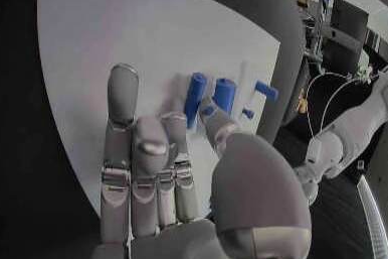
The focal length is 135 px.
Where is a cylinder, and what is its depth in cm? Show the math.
Position in the image: (224, 92)
Edge pixels: (214, 93), (234, 98)
Span in pixels = √((234 - 214)² + (98 - 93)²) = 21 px
Real span ≈ 2.3 cm
Distance from the camera = focal length · real span / span in pixels = 135 · 2.3 / 21 = 14.8 cm
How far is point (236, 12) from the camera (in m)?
0.139
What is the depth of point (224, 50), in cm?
15.1
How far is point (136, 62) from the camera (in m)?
0.095
